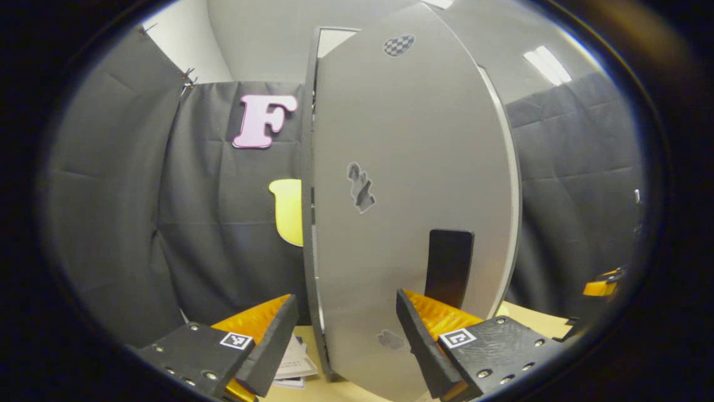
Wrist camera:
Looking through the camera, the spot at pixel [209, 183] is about 64 cm away.
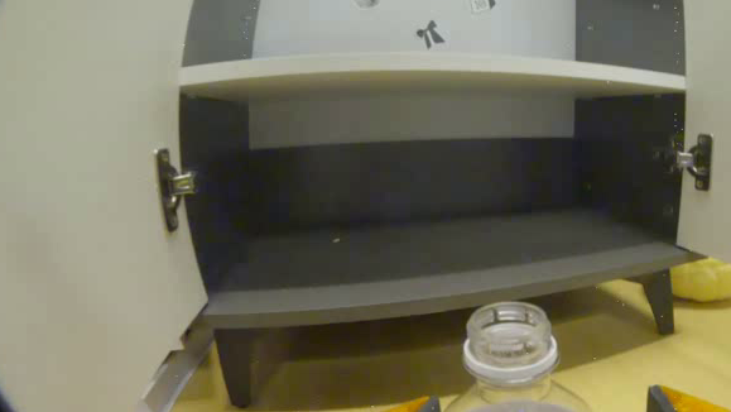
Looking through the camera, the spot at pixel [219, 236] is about 42 cm away.
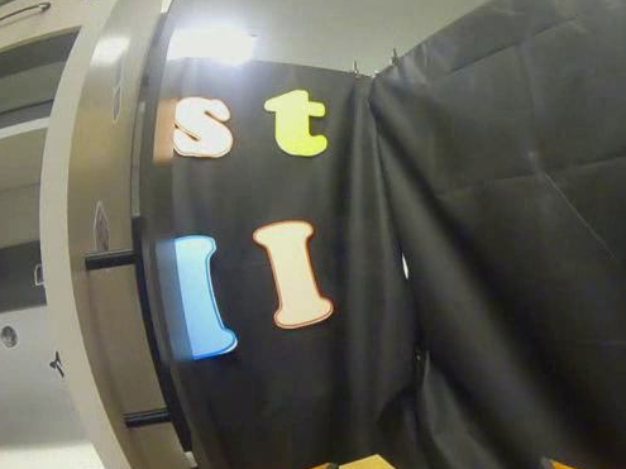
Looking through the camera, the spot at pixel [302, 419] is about 98 cm away.
